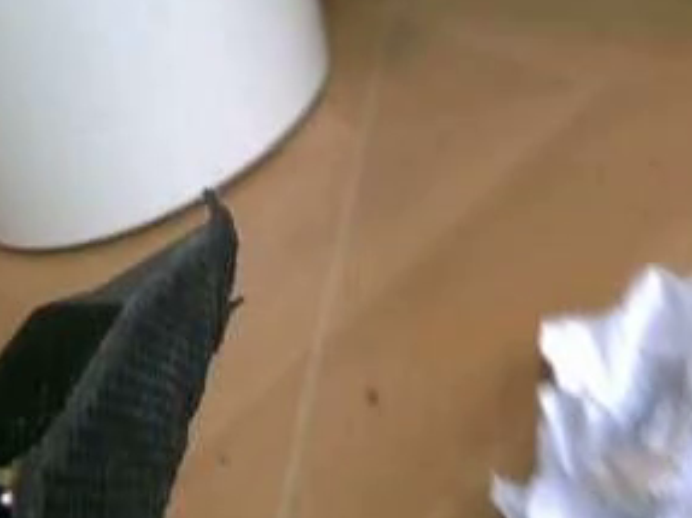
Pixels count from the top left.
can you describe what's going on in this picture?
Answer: it's a slightly blurry close-up of a tan surface with a pale line running across it and a few dark specks. a smooth white object with a curved edge sits at the top left, and something crumpled and white is at the lower right. a dark, textured gripper finger reaches in from the lower left.
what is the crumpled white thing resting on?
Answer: it's resting on a tan surface.
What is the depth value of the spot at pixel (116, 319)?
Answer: ~3.9 inches
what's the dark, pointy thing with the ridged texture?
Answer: it looks like a finger of the gripper.
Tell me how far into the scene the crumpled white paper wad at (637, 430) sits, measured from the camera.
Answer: ~13.6 inches
